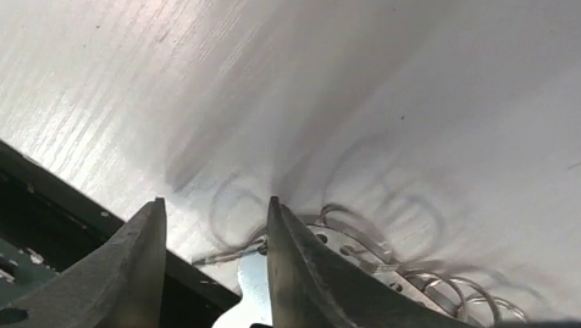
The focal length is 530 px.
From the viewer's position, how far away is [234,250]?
16.6 centimetres

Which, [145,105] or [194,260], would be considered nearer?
[145,105]

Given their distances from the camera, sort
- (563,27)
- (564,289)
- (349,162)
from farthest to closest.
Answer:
(564,289)
(349,162)
(563,27)

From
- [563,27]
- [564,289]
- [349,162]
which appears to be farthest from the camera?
[564,289]

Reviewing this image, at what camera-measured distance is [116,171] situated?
0.15 m

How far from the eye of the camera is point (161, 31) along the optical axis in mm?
126

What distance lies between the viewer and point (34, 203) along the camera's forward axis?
0.17 metres

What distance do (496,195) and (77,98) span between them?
0.12m

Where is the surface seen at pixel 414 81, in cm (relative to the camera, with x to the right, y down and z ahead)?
(2.9, -2.0, 13.0)

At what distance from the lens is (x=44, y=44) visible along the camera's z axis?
0.424 ft

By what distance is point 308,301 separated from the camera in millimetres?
86

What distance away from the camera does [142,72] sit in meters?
0.13

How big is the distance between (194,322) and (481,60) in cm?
13.1

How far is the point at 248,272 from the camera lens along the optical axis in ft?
0.55

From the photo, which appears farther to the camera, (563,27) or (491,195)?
(491,195)

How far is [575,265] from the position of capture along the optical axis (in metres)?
0.16

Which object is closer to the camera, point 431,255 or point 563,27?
point 563,27

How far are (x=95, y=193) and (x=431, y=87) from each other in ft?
0.33

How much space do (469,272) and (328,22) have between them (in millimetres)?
87

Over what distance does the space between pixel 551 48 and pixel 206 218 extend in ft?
0.33

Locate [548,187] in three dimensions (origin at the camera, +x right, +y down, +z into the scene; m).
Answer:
(0.065, 0.006, 0.144)

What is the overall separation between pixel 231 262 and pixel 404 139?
68mm

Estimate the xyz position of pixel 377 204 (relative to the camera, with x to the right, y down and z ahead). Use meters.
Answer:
(0.023, 0.011, 0.151)
